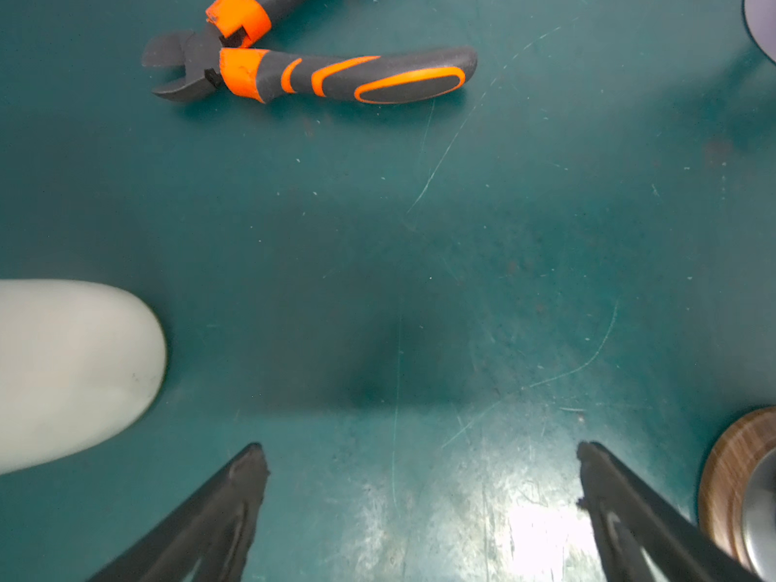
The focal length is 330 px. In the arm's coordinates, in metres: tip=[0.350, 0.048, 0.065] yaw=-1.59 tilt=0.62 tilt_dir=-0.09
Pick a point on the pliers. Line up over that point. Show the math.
Pliers: pixel (214, 52)
Spot straight below the gripper: (414, 420)
Offset right in the image: about -0.091 m
Offset up in the image: about 0.157 m
Image right, in the arm's axes = (cos(yaw), sin(yaw)) = (cos(-1.59), sin(-1.59)) = (-0.019, -1.000)
Image up, in the arm's axes = (-sin(yaw), cos(yaw)) = (1.000, -0.019)
Move = offset right * image right + offset up * image up = -0.091 * (-0.019, -1.000) + 0.157 * (1.000, -0.019) = (0.159, 0.088) m
Target = tip + move = (0.350, 0.048) + (0.159, 0.088) = (0.509, 0.136) m
Length of the move = sqrt(0.159^2 + 0.088^2) = 0.182 m
Lined up before the move (within 0.02 m)? 0.182 >= 0.02, so no
